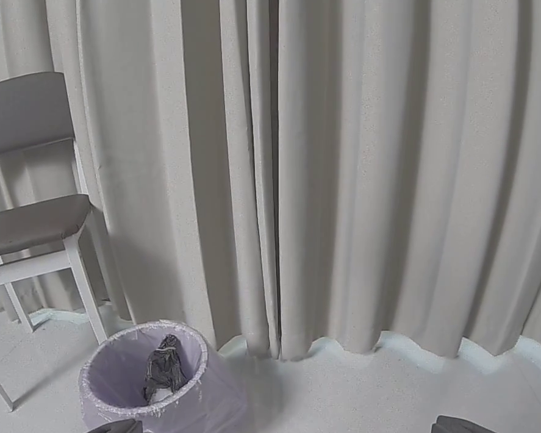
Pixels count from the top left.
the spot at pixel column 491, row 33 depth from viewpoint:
49.0 cm
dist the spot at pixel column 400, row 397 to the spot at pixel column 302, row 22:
84.2 cm
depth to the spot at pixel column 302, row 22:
53.7 cm
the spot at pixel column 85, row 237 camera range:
97.4 cm
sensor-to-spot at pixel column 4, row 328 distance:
90.8 cm
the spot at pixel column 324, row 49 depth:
58.2 cm
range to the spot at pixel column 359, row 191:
65.8 cm
